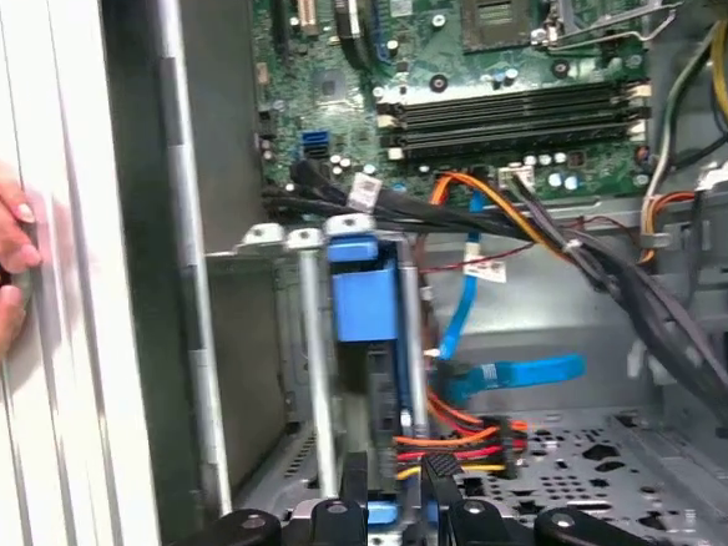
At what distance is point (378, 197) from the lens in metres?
0.26

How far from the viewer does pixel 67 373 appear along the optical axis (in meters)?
0.38

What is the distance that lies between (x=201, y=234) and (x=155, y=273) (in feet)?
0.07

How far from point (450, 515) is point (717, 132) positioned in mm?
310

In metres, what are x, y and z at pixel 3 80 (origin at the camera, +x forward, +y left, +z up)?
(0.375, 0.274, 0.146)

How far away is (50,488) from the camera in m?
0.39

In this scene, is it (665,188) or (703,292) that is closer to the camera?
(703,292)

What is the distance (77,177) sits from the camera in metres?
0.37

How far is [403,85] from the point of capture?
31.9 centimetres

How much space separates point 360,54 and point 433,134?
67mm

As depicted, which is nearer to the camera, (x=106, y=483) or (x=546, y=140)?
(x=546, y=140)

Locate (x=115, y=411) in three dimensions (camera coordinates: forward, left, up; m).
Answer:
(0.377, 0.192, -0.107)

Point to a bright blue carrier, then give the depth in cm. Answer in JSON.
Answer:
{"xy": [368, 294], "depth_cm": 18.6}

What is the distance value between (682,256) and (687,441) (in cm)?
11.1

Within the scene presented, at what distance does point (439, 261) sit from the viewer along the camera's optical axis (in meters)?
0.34

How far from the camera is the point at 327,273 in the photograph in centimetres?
19.3

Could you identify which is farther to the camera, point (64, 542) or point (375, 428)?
point (64, 542)

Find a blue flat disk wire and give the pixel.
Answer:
[510,375]

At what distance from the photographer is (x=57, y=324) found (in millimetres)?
380
